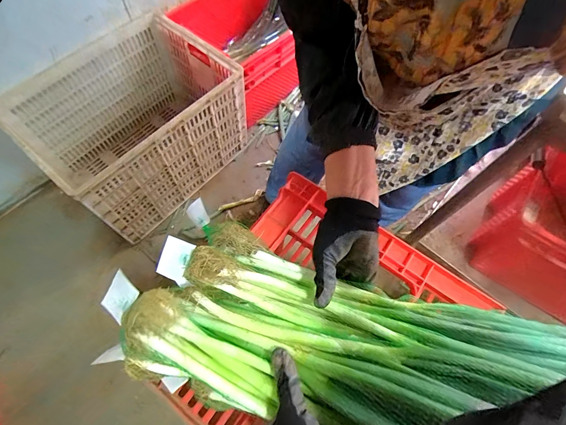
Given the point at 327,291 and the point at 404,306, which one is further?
the point at 404,306

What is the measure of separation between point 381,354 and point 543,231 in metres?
0.65

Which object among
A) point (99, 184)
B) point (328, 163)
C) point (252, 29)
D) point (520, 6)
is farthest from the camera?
point (252, 29)

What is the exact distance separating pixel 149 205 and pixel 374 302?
3.038 ft

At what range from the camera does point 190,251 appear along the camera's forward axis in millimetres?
410

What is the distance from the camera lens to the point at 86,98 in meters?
1.07

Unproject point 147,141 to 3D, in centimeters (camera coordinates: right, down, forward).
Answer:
(-38.7, -20.3, 85.3)

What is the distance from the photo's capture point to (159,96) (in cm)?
129.9

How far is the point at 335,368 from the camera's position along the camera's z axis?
1.037ft

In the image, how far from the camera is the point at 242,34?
56.79 inches

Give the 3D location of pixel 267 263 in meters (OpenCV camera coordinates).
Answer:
(-0.022, 0.071, 0.411)

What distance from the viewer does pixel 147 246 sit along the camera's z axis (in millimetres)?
1147

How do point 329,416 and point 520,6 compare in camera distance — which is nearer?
point 520,6

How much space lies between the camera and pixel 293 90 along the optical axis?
1.45m

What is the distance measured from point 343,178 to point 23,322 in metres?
1.18

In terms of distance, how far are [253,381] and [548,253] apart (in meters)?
0.77

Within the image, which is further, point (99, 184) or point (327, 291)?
point (99, 184)

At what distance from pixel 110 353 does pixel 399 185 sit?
60.7cm

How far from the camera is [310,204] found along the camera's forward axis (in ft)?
1.75

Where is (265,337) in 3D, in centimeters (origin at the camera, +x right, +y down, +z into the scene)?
(-2.0, 14.2, 33.8)

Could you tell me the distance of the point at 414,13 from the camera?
0.24 meters

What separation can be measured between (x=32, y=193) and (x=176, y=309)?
4.351 ft

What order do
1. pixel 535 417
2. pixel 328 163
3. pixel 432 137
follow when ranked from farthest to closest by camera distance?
1. pixel 432 137
2. pixel 328 163
3. pixel 535 417
